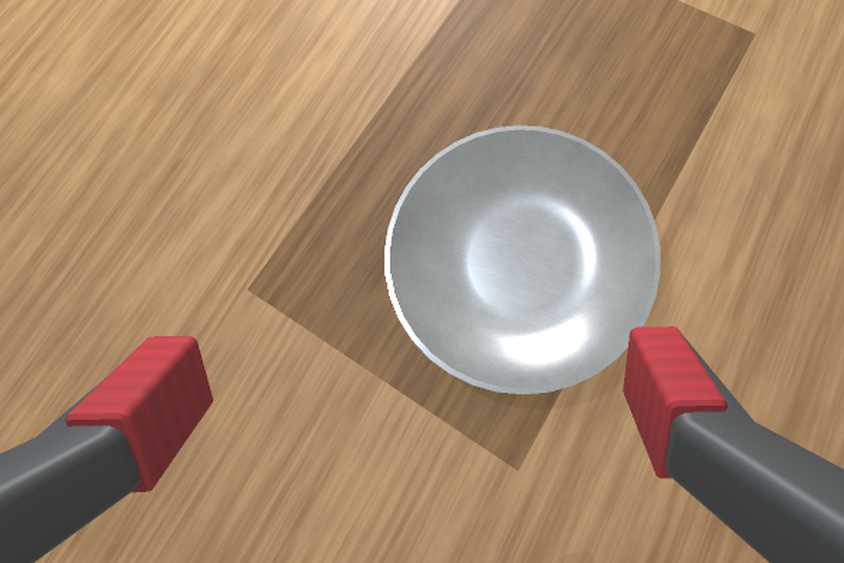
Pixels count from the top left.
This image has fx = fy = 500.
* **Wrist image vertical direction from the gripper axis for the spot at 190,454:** down
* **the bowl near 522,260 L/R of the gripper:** right
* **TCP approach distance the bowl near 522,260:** 218 mm
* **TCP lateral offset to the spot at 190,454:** left: 162 mm
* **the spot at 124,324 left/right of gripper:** left
